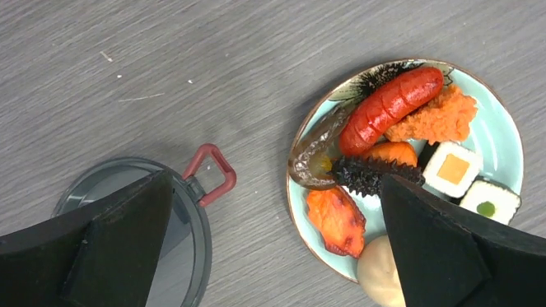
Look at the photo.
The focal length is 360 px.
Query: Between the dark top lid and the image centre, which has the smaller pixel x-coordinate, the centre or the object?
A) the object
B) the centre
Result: A) the object
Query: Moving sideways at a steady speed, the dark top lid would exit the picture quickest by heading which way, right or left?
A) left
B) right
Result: A) left
